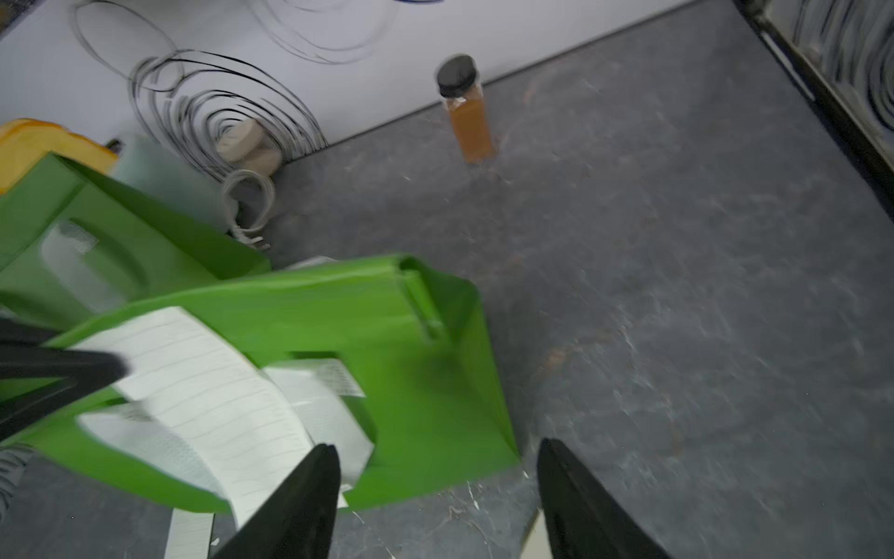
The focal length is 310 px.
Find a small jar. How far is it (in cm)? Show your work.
Location: (457, 74)
Edge pixels: (448, 113), (483, 104)
Span in the image = sqrt((483 - 448)**2 + (113 - 104)**2) = 36 px
True span ~ 3.9 cm
Distance = focal length * true span / span in the image = 310 * 3.9 / 36 = 33.6 cm
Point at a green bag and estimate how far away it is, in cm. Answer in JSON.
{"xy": [383, 313], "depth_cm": 11.1}
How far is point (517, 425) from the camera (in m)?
0.28
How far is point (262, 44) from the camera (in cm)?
44.3
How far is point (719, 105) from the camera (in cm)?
31.3
